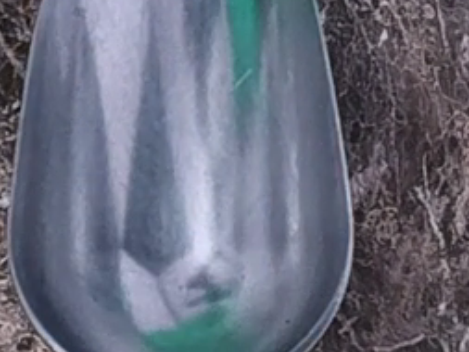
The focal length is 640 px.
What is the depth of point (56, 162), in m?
0.111
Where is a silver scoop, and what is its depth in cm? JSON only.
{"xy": [178, 221], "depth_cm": 10.9}
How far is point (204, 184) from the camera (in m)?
0.113
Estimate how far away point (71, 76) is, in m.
0.119
